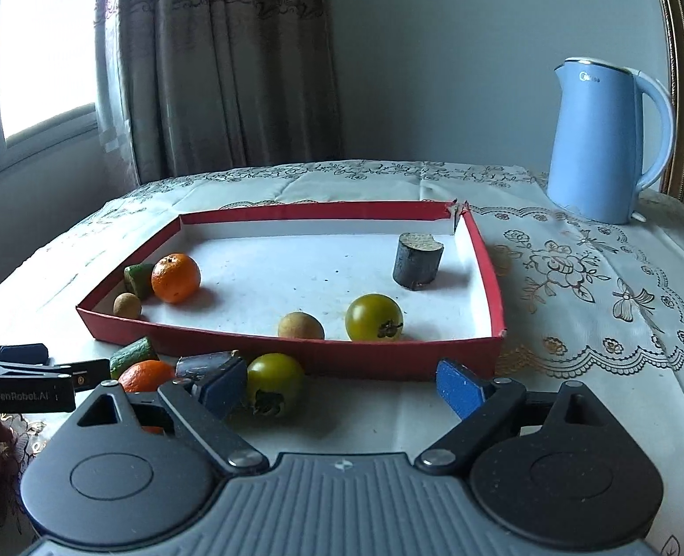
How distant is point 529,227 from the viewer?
0.335 m

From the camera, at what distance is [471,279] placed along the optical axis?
239mm

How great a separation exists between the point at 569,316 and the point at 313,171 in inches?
18.42

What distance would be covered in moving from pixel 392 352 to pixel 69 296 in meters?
0.366

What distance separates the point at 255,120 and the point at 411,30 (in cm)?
64.3

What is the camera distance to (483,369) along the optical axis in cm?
16.3

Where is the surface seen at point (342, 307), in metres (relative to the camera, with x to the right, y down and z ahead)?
(0.000, 0.022, 0.238)

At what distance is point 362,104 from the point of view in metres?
1.156

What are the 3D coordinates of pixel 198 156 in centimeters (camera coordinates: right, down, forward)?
(-40.9, -34.9, 83.4)

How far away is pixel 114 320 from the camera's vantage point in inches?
7.43

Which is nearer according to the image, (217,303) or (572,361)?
(572,361)

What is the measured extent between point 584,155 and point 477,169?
229 mm

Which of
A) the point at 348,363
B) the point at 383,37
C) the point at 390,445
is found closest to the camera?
the point at 390,445

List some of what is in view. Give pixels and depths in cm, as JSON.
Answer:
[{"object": "green tomato", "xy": [373, 318], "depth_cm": 18.2}, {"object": "blue kettle", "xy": [609, 144], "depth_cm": 30.0}, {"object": "green chunk", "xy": [139, 278], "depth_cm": 25.3}, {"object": "red box", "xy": [301, 347], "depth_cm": 16.6}, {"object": "dark chunk", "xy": [418, 261], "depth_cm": 23.6}]

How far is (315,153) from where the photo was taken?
4.140 ft

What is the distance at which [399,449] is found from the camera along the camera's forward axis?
0.466ft

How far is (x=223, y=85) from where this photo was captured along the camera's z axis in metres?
0.817

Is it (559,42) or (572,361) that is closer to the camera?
(572,361)
